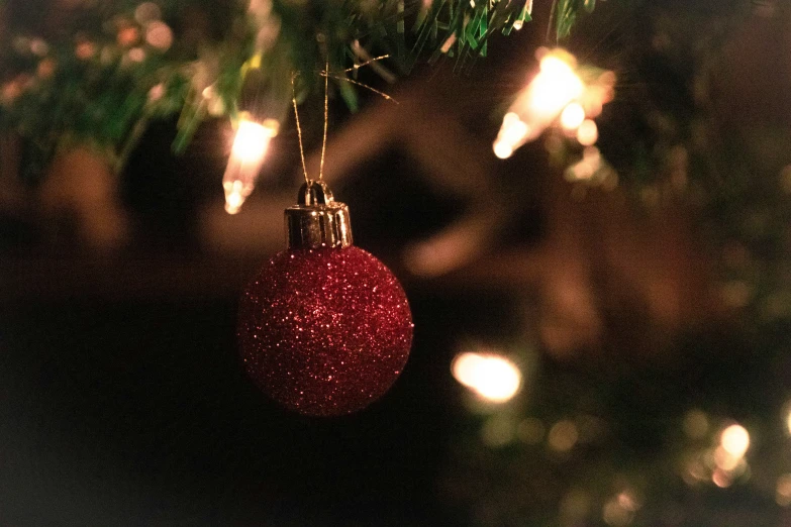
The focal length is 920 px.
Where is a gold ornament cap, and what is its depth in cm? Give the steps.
Location: (317, 219)
Endpoints: (299, 189), (334, 247)
Size in pixels = √((334 - 299)² + (247 - 189)²) = 68 px
Actual size ≈ 1.1 cm
Depth = focal length · actual size / size in pixels = 920 · 1.1 / 68 = 14.9 cm
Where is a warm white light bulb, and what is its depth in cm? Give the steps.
Location: (245, 161)
Endpoints: (227, 212), (268, 119)
Size in pixels = √((268 - 227)² + (212 - 119)²) = 102 px
Actual size ≈ 1.9 cm
Depth = focal length · actual size / size in pixels = 920 · 1.9 / 102 = 17.1 cm
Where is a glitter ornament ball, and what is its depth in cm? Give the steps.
Location: (323, 317)
Endpoints: (315, 182), (331, 414)
Size in pixels = √((331 - 315)² + (414 - 182)²) = 233 px
Actual size ≈ 3.7 cm
Depth = focal length · actual size / size in pixels = 920 · 3.7 / 233 = 14.6 cm
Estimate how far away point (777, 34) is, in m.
0.222
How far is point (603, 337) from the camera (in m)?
0.233
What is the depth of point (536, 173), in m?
0.245
